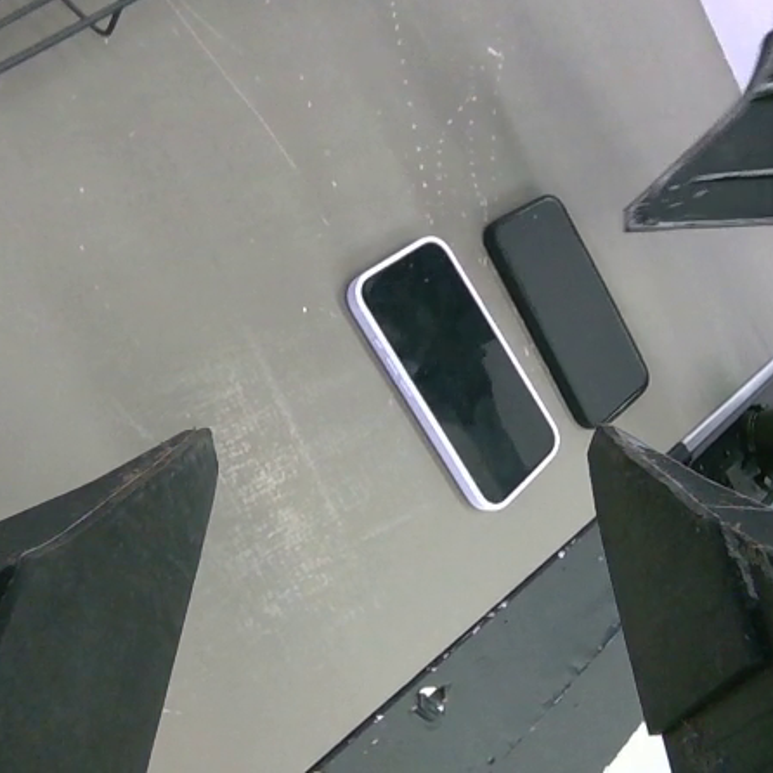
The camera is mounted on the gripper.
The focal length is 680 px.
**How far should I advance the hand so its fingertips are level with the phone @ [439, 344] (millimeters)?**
Still 169 mm.

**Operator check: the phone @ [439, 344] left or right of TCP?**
Hmm, right.

